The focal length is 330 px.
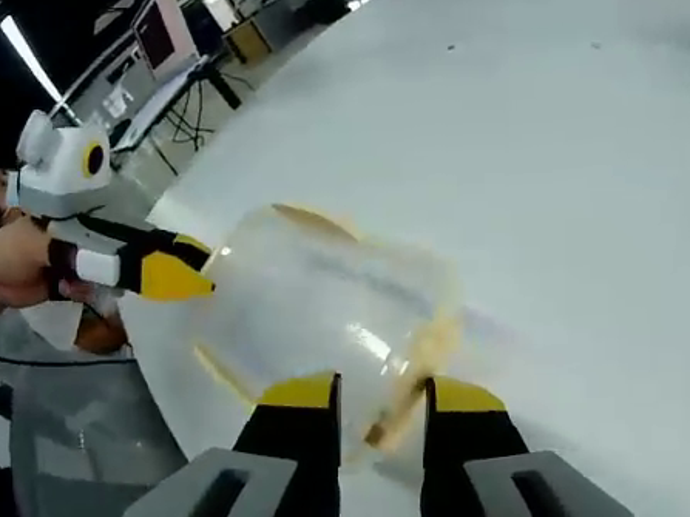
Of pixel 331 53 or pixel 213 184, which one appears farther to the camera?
pixel 331 53

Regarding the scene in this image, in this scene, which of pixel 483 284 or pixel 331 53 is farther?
pixel 331 53

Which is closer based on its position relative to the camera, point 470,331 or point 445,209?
point 470,331

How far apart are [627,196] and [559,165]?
2.47 inches

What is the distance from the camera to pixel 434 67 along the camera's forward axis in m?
0.378

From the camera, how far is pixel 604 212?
174 mm

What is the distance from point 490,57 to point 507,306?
1.103 feet

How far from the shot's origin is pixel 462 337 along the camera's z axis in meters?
0.190

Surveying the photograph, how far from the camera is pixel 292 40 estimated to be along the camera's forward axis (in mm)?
4101

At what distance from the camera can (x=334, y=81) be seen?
505mm

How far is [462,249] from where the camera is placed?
22.2cm

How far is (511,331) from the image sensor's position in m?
0.176

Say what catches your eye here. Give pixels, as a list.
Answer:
- container (315,300)

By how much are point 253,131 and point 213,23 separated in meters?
5.644

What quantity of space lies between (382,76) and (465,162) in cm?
25.5

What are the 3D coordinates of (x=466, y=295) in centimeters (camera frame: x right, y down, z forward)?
(7.9, 2.5, 20.3)

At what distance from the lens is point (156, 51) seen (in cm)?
64.9

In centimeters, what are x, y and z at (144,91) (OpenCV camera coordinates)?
(-338.1, -262.5, 412.7)
